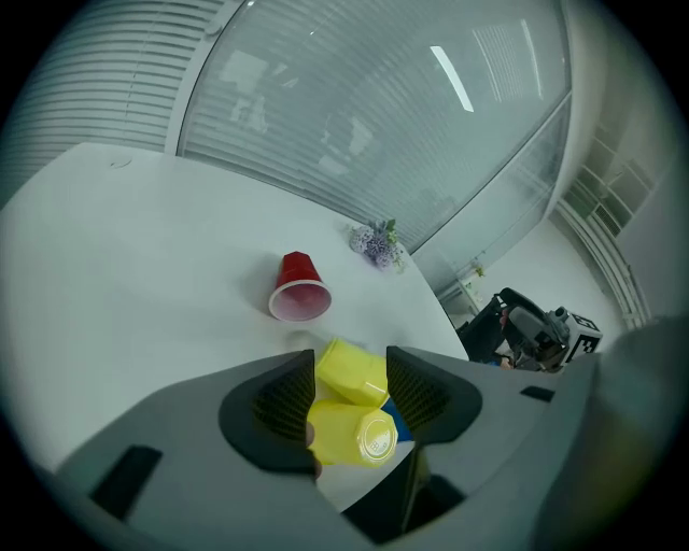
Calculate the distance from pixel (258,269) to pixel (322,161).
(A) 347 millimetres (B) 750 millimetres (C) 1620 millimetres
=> (A) 347 millimetres
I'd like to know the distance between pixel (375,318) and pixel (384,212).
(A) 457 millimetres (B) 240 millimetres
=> (A) 457 millimetres
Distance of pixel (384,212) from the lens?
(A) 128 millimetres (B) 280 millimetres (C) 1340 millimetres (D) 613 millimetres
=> (D) 613 millimetres
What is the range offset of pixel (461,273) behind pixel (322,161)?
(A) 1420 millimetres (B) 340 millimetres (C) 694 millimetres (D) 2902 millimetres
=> (A) 1420 millimetres
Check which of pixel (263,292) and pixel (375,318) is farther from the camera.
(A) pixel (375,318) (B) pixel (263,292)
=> (A) pixel (375,318)
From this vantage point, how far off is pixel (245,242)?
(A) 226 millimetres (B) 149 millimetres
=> (A) 226 millimetres
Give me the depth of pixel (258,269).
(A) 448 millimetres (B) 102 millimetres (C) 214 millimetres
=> (C) 214 millimetres
